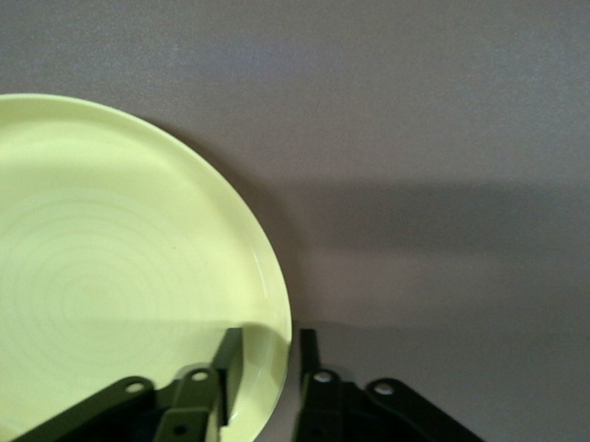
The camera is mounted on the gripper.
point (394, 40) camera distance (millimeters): 139
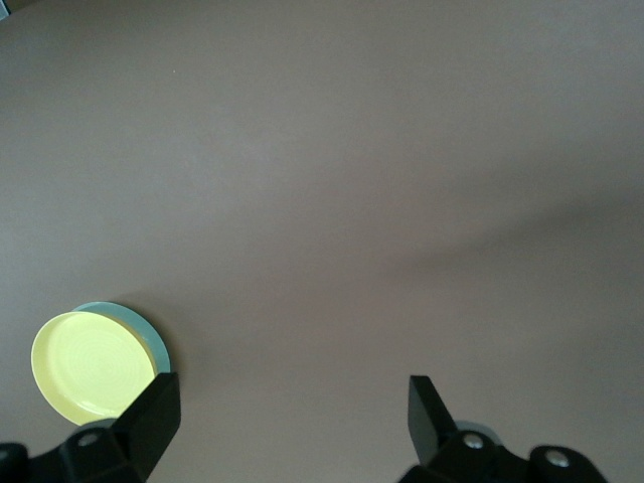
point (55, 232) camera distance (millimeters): 542
